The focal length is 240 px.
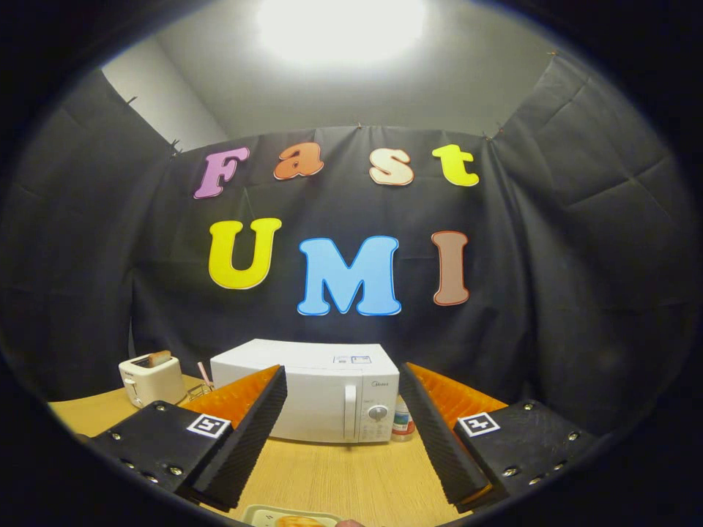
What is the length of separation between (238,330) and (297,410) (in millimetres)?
493

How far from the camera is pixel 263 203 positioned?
893 millimetres

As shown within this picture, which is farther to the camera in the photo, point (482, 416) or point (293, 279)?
point (293, 279)

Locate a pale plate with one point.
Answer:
(260, 514)

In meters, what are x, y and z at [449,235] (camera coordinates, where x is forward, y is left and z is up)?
(0.809, -0.354, 0.119)

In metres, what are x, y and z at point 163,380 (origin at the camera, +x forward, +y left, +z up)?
(0.420, 0.512, -0.360)

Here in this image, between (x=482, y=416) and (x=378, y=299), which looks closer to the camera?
(x=482, y=416)

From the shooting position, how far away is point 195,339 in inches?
29.41

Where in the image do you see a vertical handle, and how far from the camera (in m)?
(350,413), 0.378 m

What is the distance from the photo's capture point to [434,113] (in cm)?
168.1

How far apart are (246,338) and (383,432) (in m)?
0.593

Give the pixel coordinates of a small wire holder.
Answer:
(202, 387)

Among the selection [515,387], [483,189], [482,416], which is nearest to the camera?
[482,416]

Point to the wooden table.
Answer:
(340, 476)

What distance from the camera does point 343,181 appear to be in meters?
0.881

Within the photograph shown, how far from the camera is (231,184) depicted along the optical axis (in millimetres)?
928

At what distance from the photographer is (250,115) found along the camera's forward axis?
74.35 inches

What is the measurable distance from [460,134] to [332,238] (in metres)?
0.896

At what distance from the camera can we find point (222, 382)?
1.269ft

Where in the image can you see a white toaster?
[151, 380]

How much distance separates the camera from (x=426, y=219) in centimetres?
82.6

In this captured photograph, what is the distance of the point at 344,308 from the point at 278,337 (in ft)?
0.842

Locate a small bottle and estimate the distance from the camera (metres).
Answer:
(402, 423), 0.391 metres
